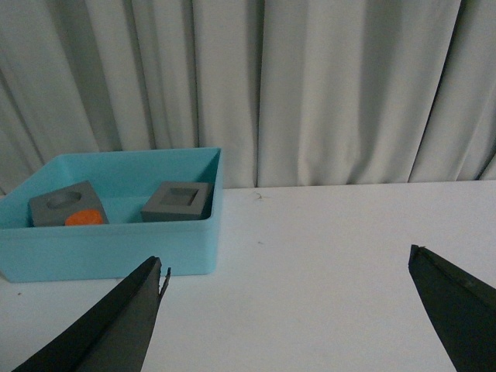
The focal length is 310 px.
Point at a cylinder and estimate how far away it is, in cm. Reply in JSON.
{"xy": [84, 218], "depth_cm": 44.1}
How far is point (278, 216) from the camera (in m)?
0.562
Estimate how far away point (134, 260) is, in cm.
42.5
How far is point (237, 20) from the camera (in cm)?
48.0
